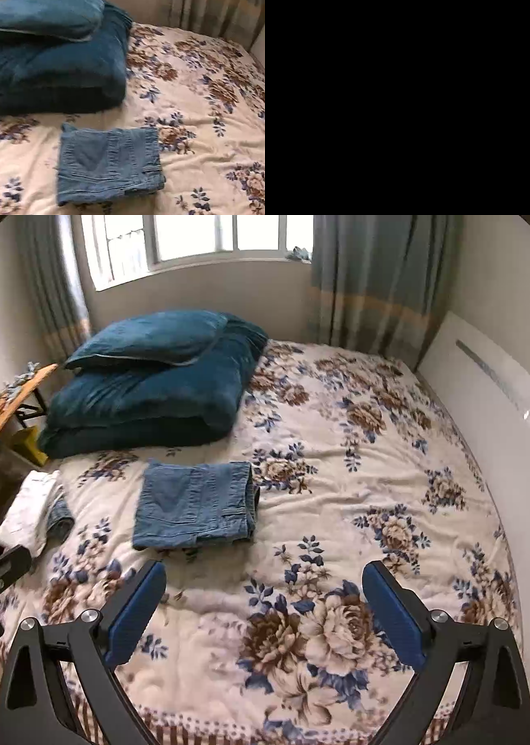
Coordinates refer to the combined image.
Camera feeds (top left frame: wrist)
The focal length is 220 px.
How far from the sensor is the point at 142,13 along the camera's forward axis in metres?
1.54

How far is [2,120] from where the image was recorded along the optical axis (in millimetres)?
719

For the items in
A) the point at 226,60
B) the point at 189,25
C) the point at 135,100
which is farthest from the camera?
the point at 189,25

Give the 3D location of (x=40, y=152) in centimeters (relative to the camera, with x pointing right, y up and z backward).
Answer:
(-28.8, -13.8, -64.3)

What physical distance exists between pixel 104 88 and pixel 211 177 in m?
0.46

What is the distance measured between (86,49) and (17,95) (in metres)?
0.30

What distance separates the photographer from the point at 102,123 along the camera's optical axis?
2.532ft

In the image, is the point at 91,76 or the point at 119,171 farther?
the point at 91,76

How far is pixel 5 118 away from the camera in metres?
0.73

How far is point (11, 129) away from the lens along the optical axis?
0.69 meters

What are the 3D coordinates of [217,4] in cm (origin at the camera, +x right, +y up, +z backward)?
(63.5, 76.5, -141.3)

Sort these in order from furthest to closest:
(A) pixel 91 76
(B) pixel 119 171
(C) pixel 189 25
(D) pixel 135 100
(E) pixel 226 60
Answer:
(C) pixel 189 25 → (E) pixel 226 60 → (D) pixel 135 100 → (A) pixel 91 76 → (B) pixel 119 171

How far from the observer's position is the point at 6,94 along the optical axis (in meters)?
0.71

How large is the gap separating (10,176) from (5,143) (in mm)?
137

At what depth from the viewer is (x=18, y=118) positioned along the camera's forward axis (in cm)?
73.5

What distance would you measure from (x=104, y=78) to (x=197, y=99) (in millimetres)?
420

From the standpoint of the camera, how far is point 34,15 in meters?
0.77

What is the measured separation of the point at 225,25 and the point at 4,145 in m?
1.65

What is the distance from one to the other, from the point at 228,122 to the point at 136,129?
0.47 meters

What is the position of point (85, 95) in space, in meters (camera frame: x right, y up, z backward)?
(-0.162, 0.045, -0.769)

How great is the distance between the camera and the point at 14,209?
0.49m

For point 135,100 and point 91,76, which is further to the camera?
point 135,100

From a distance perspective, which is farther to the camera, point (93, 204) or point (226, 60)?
point (226, 60)
